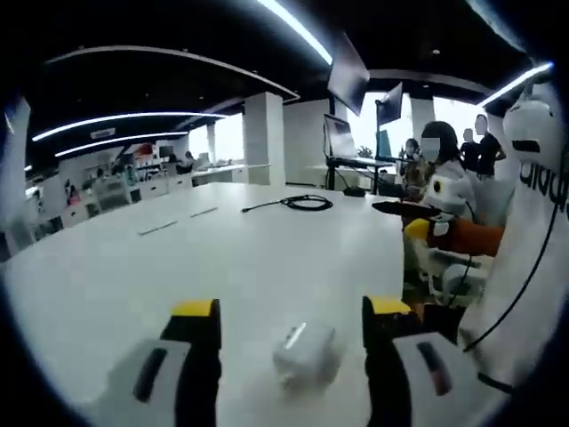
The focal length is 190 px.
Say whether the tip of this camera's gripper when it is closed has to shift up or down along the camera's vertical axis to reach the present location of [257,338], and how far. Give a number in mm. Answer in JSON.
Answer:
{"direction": "down", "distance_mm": 75}

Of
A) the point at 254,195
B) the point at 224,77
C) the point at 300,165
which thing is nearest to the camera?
the point at 254,195

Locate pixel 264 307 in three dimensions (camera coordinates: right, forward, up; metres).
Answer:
(-0.028, 0.200, -0.111)

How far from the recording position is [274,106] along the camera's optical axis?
4.384 m

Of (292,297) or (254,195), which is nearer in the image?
(292,297)

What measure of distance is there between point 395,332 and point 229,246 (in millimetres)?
333

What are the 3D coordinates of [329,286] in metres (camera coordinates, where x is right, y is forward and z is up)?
(0.055, 0.231, -0.099)

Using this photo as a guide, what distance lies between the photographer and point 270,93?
4.216 m

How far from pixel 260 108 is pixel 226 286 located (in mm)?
4915

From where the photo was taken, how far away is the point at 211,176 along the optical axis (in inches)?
128.67

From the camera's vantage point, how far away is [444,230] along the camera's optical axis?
8.34 inches

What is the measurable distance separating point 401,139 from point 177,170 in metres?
5.020

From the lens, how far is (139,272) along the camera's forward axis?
0.796ft

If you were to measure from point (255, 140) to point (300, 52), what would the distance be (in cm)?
260.5

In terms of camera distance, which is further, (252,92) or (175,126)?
(175,126)

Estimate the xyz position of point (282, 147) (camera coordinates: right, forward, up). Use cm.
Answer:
(-16.0, 485.2, 176.1)

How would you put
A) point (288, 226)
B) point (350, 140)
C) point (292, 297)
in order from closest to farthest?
1. point (292, 297)
2. point (288, 226)
3. point (350, 140)

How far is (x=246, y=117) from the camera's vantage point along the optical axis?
14.967 ft

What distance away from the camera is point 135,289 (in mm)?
200

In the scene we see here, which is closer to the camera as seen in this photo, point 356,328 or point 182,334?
point 182,334

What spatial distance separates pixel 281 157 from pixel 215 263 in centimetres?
484.0

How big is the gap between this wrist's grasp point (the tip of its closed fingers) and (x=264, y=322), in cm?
9.0

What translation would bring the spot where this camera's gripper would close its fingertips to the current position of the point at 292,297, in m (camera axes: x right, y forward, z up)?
(0.008, 0.092, -0.055)

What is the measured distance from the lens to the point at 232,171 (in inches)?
125.55

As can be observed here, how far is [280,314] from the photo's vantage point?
18.9cm

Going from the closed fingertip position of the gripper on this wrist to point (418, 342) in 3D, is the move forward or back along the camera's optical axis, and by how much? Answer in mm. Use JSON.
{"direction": "back", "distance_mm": 75}

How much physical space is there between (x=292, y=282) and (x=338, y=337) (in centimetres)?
10.8
